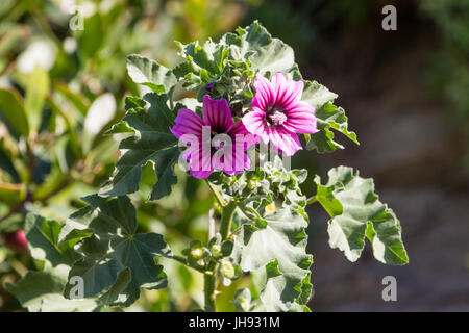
- Determine whether the lobed leaf at pixel <115, 250> is narrower than 11 cm.
(1) Yes
(2) No
- (1) Yes
- How far off is the plant stalk from whoever took this picture?
(1) 143 cm
(2) 82 cm
(3) 47 cm
- (3) 47 cm
